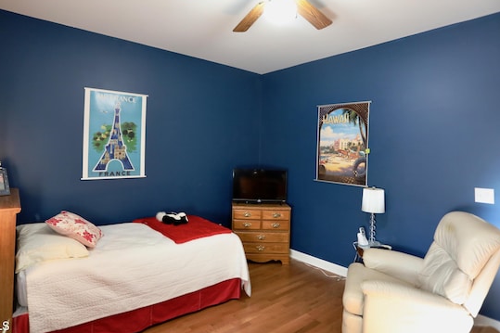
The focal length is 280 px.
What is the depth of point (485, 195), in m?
2.361
